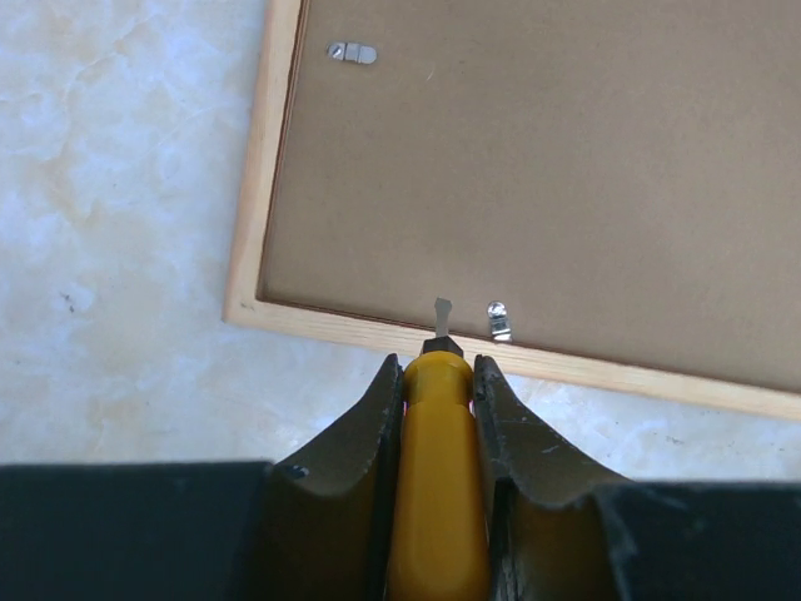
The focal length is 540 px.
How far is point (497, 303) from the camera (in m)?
0.27
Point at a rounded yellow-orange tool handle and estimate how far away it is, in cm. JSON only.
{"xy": [439, 560], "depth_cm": 7.7}
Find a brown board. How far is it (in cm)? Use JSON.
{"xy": [580, 162], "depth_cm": 26.1}
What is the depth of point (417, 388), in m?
0.12
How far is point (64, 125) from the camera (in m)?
0.25
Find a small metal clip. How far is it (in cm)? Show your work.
Location: (343, 50)
Endpoints: (328, 48), (375, 56)
Apparent span = sqrt((375 - 328)^2 + (56 - 48)^2) = 48 px
Real span: about 2.2 cm
Distance from the camera = focal length * real span / apparent span = 540 * 2.2 / 48 = 24.8 cm
